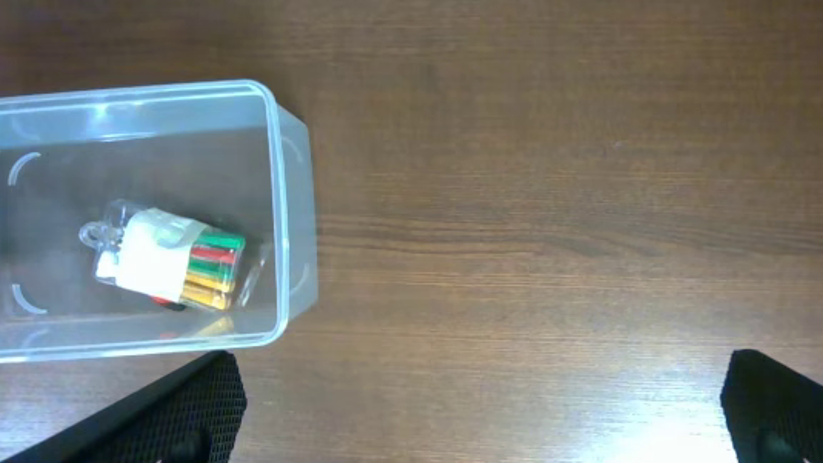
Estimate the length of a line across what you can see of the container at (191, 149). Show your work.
Actual size ≈ 18.7 cm
Edge pixels: (138, 88), (156, 352)
Size in pixels = √((156 - 138)² + (352 - 88)²) = 265 px
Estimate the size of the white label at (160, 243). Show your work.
Actual size ≈ 6.5 cm
Edge pixels: (145, 293), (169, 215)
Size in pixels = √((169 - 145)² + (293 - 215)²) = 82 px
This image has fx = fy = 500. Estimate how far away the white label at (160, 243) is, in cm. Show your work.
Depth = focal length · actual size / size in pixels = 500 · 6.5 / 82 = 39.6 cm
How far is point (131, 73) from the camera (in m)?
0.458
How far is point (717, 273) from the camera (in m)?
0.427
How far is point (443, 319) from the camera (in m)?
0.434
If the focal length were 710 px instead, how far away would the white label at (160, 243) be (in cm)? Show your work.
Depth = focal length · actual size / size in pixels = 710 · 6.5 / 82 = 56.3 cm
